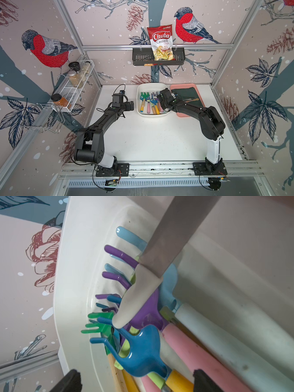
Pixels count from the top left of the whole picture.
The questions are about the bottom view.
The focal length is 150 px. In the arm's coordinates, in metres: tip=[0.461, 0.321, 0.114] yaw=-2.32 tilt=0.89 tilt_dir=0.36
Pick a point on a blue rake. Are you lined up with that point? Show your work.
Blue rake: pixel (142, 351)
Spot straight below the gripper: (184, 347)
Gap right in the image: about -0.043 m
Gap up in the image: about -0.017 m
Image right, in the arm's axes = (cos(yaw), sin(yaw)) = (cos(-2.32), sin(-2.32)) = (-0.681, -0.732)
Image up, in the arm's axes = (-sin(yaw), cos(yaw)) = (0.732, -0.681)
Move = gap right * image right + gap up * image up = -0.043 * (-0.681, -0.732) + (-0.017) * (0.732, -0.681) = (0.017, 0.043) m
Goal = tip + move = (0.461, 0.321) + (0.017, 0.043) = (0.478, 0.364) m
Length of the move = sqrt(0.017^2 + 0.043^2) = 0.046 m
Lined up (within 0.02 m)? 0.046 >= 0.02, so no
